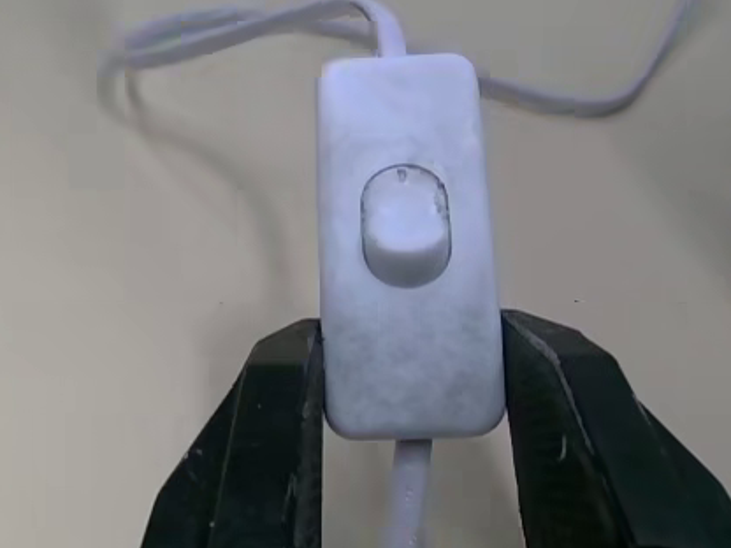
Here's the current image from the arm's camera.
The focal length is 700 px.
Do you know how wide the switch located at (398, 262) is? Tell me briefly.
Measured across, the switch located at (398, 262) comes to 1.2 cm.

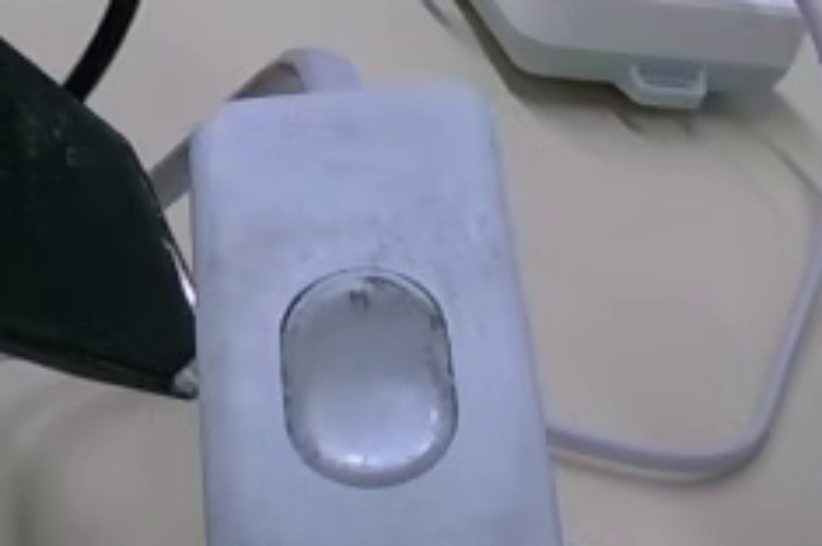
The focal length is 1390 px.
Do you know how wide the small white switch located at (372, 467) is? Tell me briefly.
Measured across, the small white switch located at (372, 467) comes to 1.2 cm.

